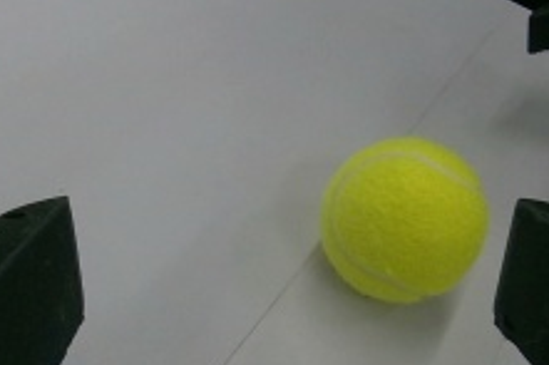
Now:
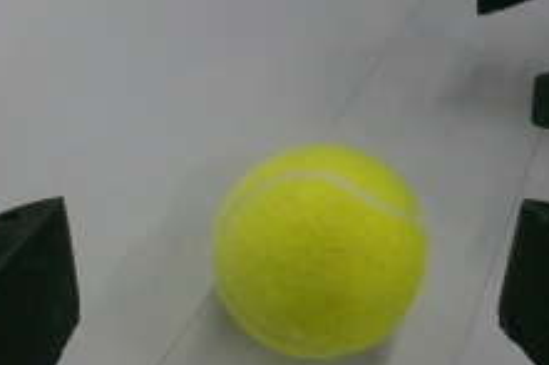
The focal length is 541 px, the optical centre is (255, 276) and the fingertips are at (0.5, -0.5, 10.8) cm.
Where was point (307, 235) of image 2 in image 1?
[403, 194]
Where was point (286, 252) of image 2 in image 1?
[387, 206]
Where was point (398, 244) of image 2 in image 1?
[470, 207]
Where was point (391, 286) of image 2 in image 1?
[463, 238]
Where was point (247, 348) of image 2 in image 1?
[340, 297]
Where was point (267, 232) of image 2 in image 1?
[371, 193]
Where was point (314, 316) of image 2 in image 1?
[405, 256]
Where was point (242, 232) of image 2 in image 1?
[351, 194]
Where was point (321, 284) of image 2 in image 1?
[412, 231]
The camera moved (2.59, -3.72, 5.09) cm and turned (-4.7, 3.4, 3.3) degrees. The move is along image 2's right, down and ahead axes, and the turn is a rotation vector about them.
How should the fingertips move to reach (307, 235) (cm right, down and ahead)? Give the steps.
Same point in image 1: (403, 194)
Lens distortion: small
Corrected for the turn = (403, 194) rotated by (4.7, -3.4, -3.3) degrees = (365, 142)
Shift in y = 142 − 235 = -93 px
Pixels from centre = 142 − 276 = -134 px
Depth = (focal length × move down − pixels from centre × move ahead) ÷ shift = (541 × (-3.72) − (-134) × 5.09) ÷ (-93) = (-2012.52 − (-682.06)) ÷ (-93) = -1330.46 ÷ (-93) = 14.3 cm
Right of the camera = (x − centre x) × depth ÷ focal length = (307 − 255) × 14.3 ÷ 541 = 1.4 cm
Down from the camera = (y − centre y) × depth ÷ focal length = (235 − 276) × 14.3 ÷ 541 = -1.1 cm
Offset = (right, down, depth) − fingertips = (1.4, -1.1, 14.3) − (0.5, -0.5, 10.8) = (0.9, -0.6, 3.5) cm
Would closing now pinch that exact spot? no
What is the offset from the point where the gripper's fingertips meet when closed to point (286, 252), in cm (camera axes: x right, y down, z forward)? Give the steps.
Same point in image 1: (387, 206)
Lens distortion: small
Corrected for the turn = (387, 206) rotated by (4.7, -3.4, -3.3) degrees = (350, 155)
Shift in y = 155 − 252 = -97 px
Pixels from centre = 155 − 276 = -121 px
Depth = (focal length × move down − pixels from centre × move ahead) ÷ shift = (541 × (-3.72) − (-121) × 5.09) ÷ (-97) = (-2012.52 − (-615.89)) ÷ (-97) = -1396.63 ÷ (-97) = 14.4 cm
Right of the camera = (x − centre x) × depth ÷ focal length = (286 − 255) × 14.4 ÷ 541 = 0.8 cm
Down from the camera = (y − centre y) × depth ÷ focal length = (252 − 276) × 14.4 ÷ 541 = -0.6 cm
Offset = (right, down, depth) − fingertips = (0.8, -0.6, 14.4) − (0.5, -0.5, 10.8) = (0.3, -0.1, 3.6) cm
Would closing now pinch that exact spot? no
